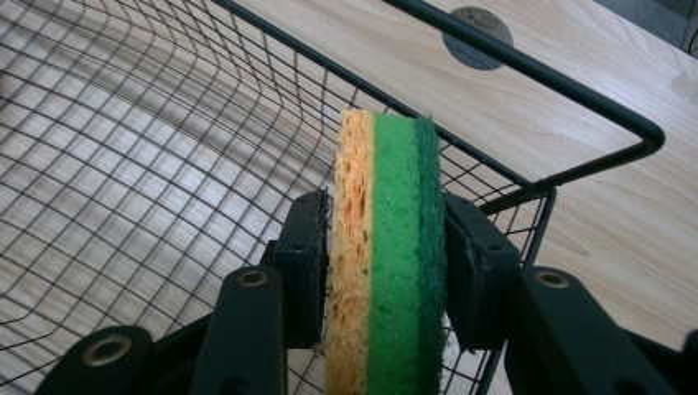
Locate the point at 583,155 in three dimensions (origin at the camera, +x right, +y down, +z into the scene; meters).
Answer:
(0.145, -0.026, 0.220)

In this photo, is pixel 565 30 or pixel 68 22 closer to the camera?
pixel 68 22

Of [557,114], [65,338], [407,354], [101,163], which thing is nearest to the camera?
[407,354]

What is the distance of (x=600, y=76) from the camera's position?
239 mm

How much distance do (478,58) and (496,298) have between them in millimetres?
199

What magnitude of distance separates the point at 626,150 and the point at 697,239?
197 millimetres

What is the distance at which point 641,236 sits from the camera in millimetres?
210

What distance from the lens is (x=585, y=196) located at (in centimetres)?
21.2

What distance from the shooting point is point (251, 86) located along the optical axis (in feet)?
0.65

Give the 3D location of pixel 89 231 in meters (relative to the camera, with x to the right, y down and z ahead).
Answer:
(-0.120, 0.016, 0.165)

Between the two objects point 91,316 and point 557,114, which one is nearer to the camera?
point 91,316

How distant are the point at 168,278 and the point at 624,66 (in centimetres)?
31.2

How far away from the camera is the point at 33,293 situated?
154mm

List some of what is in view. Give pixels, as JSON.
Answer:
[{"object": "round grey disc", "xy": [471, 17]}]

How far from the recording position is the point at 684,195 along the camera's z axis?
22.3 cm

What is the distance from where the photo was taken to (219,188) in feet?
0.59

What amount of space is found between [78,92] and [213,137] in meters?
0.07

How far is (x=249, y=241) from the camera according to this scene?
6.86 inches
